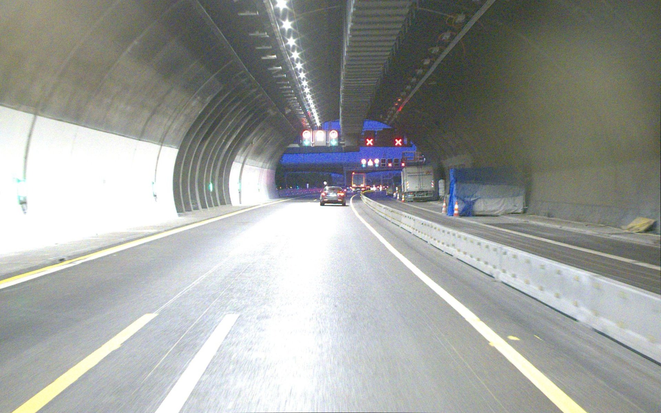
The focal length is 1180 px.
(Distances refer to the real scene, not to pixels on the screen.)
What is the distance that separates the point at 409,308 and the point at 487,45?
34.5 metres

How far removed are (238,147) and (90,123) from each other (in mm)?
44260

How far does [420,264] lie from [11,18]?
28.7ft

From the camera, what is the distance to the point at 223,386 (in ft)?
29.4

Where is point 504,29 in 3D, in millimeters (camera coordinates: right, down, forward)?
(6371, -6219, 42658)

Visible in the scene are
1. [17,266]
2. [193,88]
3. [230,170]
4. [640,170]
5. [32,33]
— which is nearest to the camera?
[17,266]

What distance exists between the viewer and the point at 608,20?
32.8 meters

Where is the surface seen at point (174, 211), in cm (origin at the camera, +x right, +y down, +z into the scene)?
(-623, 35, 4782)

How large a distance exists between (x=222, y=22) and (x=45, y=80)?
37.0 feet

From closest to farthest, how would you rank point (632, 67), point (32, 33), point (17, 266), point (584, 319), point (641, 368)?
point (641, 368) → point (584, 319) → point (17, 266) → point (32, 33) → point (632, 67)

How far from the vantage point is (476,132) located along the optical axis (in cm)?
7676

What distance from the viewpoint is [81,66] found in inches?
1072

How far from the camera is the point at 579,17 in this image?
34.8m

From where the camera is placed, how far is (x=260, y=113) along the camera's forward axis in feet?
231

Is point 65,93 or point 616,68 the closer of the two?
point 65,93

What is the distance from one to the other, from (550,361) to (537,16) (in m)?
29.0

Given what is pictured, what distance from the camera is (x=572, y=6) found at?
34.2 m

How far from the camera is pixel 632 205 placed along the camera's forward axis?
131 feet

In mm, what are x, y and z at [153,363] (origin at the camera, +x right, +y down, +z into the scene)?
(-1486, 1359, 10030)

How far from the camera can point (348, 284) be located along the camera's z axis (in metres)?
17.8

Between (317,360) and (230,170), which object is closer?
(317,360)

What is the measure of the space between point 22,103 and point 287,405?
17528 millimetres

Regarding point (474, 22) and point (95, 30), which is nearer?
point (95, 30)
